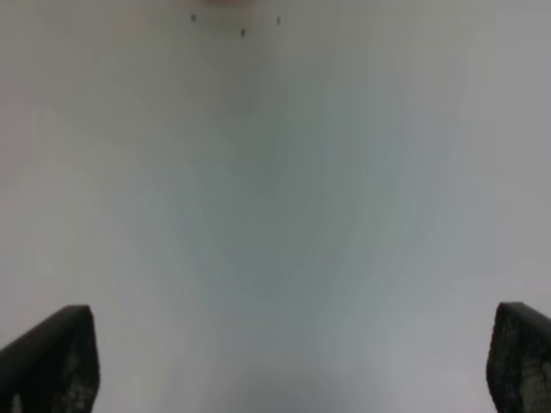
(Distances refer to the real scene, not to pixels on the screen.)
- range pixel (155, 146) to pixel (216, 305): 97 mm
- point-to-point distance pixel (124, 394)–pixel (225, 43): 209 mm
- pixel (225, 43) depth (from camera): 303 mm
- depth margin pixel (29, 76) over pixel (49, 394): 196 mm
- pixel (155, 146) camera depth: 301 mm
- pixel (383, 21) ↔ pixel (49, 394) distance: 269 mm
